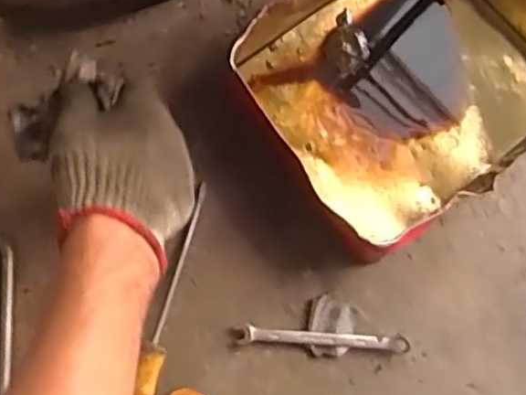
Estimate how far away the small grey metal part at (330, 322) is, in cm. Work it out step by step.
Edge pixels: (330, 293), (330, 357)
True span across the view ≈ 5.2 cm
Span in pixels = 357 - 293 = 64 px
Focal length ≈ 670 px
Depth = focal length × true span / span in pixels = 670 × 5.2 / 64 = 54.4 cm
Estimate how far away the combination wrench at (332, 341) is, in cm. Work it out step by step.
Edge pixels: (232, 333), (410, 345)
True span across the view ≈ 14.4 cm
Span in pixels = √((410 - 232)² + (345 - 333)²) = 178 px
Depth = focal length × true span / span in pixels = 670 × 14.4 / 178 = 54.2 cm
